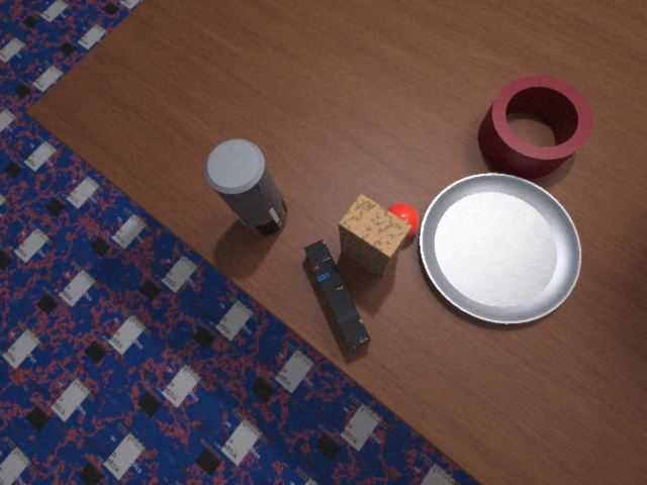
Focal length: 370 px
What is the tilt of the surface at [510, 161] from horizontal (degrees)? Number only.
90
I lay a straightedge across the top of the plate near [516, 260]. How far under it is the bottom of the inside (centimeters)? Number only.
1.2
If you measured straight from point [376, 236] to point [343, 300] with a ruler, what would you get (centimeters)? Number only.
8.9
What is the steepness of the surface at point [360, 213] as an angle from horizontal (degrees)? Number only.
0
